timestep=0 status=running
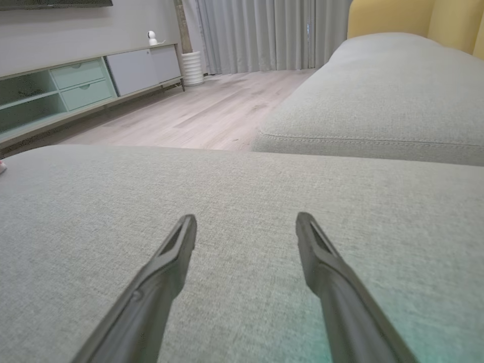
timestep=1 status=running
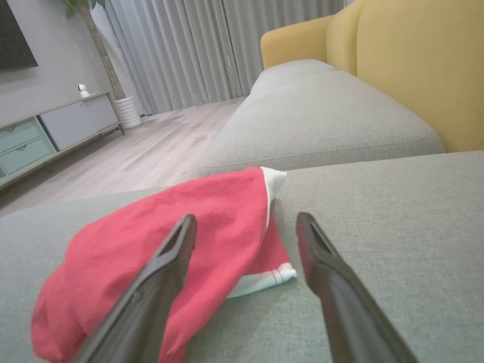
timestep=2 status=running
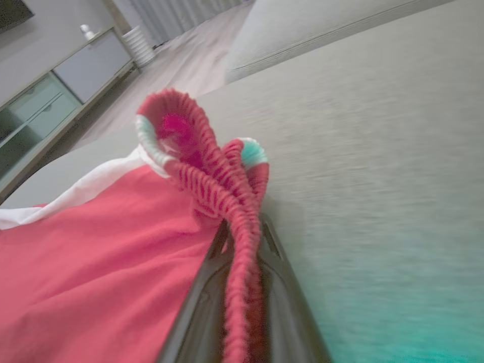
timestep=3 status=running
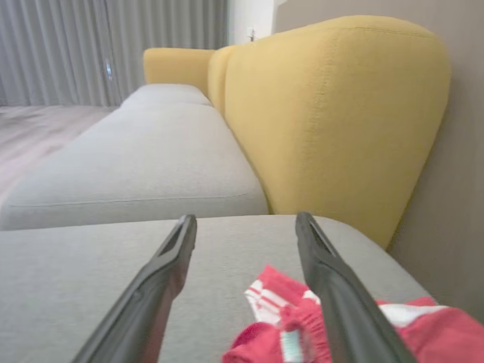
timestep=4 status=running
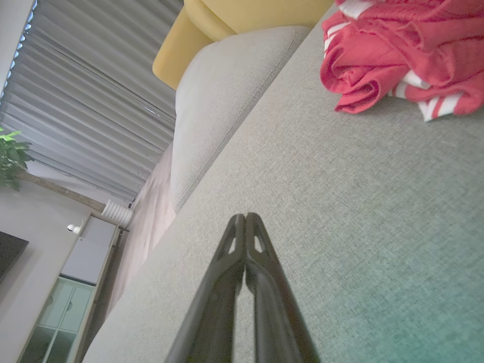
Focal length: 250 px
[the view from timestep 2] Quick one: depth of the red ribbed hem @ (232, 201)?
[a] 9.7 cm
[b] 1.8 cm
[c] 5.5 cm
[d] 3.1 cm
a
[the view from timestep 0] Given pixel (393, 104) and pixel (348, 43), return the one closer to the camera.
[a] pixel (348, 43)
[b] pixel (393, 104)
b
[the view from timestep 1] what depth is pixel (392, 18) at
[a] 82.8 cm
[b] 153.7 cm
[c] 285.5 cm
a
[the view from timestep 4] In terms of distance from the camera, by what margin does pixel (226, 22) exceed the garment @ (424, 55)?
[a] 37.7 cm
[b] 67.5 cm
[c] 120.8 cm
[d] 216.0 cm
c
